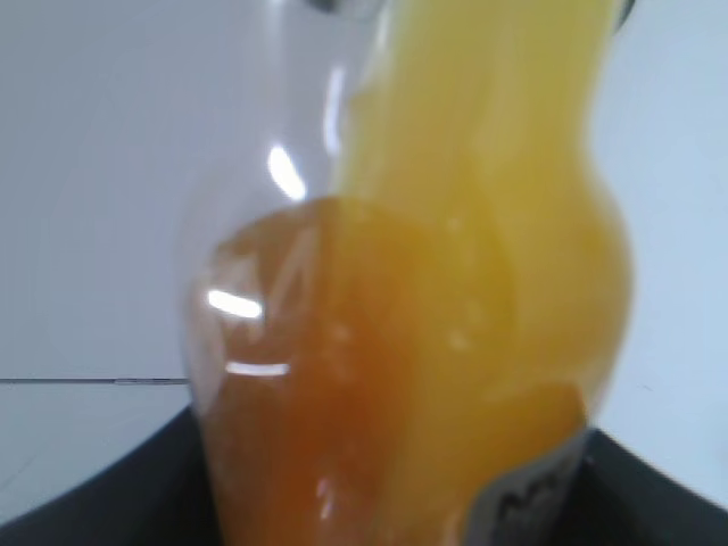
camera depth of pixel column 79, row 360 - 35 centimetres
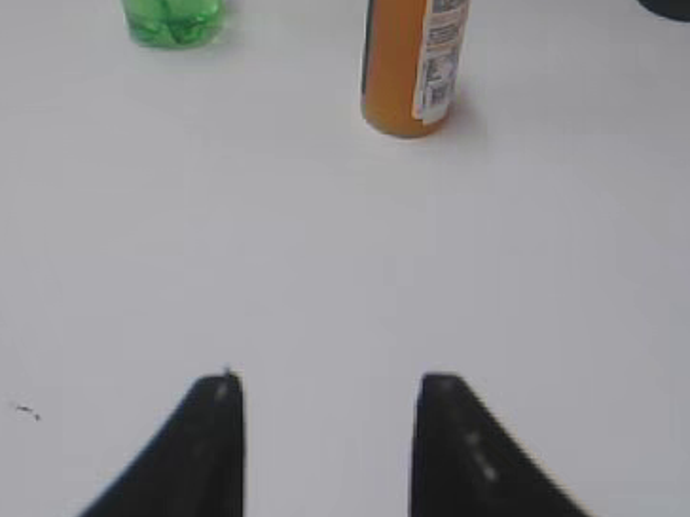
camera depth of pixel column 82, row 61 - 55 centimetres
